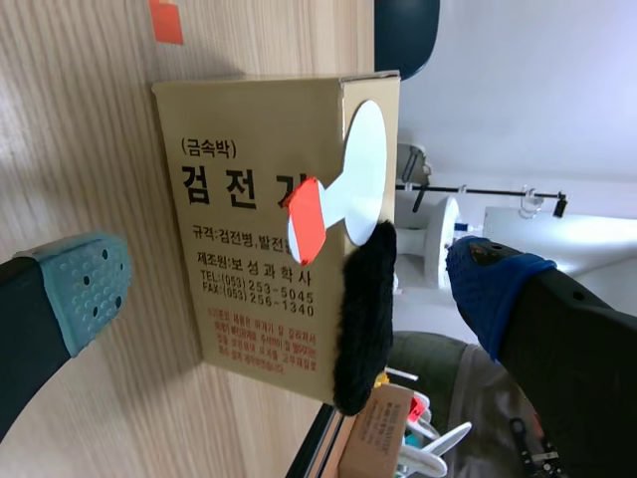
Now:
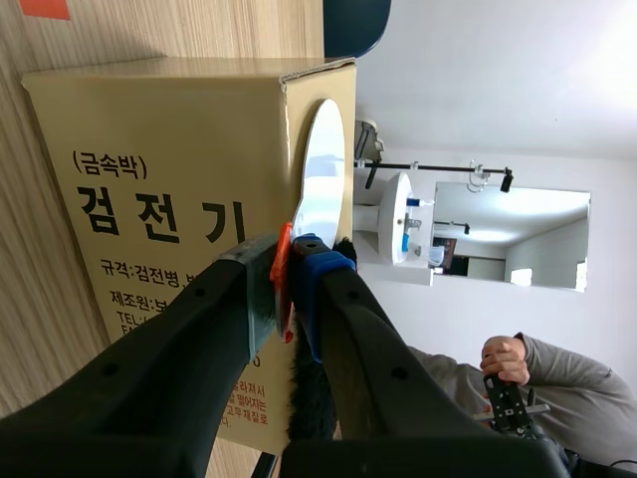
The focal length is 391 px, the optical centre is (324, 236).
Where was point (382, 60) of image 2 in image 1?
[432, 86]
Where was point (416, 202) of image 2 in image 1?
[464, 227]
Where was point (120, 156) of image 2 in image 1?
[217, 141]
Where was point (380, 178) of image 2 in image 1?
[428, 202]
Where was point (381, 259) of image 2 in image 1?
[427, 283]
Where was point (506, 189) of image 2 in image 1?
[559, 214]
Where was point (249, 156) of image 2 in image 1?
[314, 137]
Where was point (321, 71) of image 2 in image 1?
[370, 78]
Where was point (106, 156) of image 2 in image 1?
[207, 141]
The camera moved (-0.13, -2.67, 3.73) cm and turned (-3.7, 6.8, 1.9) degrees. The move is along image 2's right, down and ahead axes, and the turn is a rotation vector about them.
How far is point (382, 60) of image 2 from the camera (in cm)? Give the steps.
In image 1: (432, 86)
Lens distortion: small
Without the rotation = (432, 86) rotated by (3.7, -6.8, -1.9) degrees = (380, 58)
Parallax in x = 380 - 382 = -2 px, too small to triangulate
Depth by eye: about 162.9 cm
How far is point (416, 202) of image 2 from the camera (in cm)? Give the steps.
In image 1: (464, 227)
Lens distortion: small
Without the rotation = (464, 227) rotated by (3.7, -6.8, -1.9) degrees = (413, 199)
Parallax in x = 413 - 416 = -3 px, too small to triangulate
Depth by eye: about 243.7 cm
